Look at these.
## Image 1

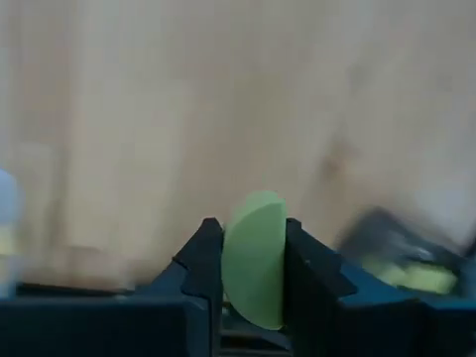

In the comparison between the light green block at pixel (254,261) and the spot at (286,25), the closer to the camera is the light green block at pixel (254,261).
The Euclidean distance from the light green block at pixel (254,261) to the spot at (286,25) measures 23.9 cm.
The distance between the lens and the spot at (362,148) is 32.9 cm.
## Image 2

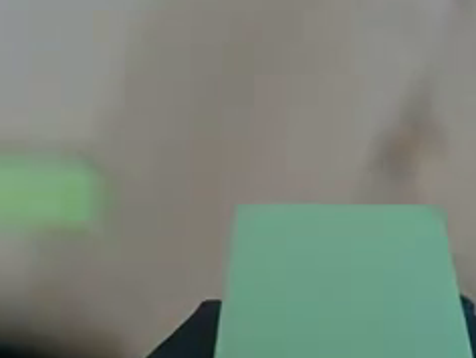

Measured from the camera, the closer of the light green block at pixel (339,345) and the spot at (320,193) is the light green block at pixel (339,345).
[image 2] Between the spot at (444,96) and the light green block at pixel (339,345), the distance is 30.1 cm.
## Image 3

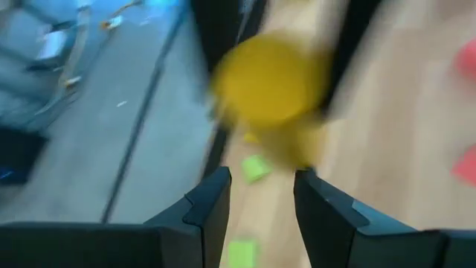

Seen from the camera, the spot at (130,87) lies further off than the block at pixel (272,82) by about 181.5 cm.
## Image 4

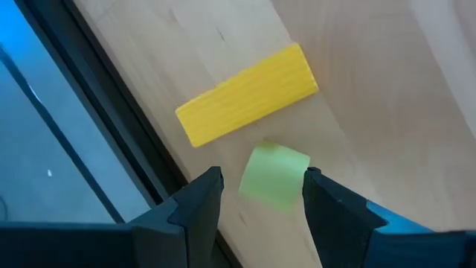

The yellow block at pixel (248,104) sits 12.3 cm from the camera.
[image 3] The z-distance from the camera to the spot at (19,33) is 292.9 cm.
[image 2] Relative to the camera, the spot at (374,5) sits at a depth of 33.2 cm.
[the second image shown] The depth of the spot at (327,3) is 32.6 cm.
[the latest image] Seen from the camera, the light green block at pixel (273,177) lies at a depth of 13.2 cm.
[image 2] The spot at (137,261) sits 34.0 cm from the camera.
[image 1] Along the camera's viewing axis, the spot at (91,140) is 27.5 cm out.
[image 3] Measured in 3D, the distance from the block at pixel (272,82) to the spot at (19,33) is 413.4 cm.
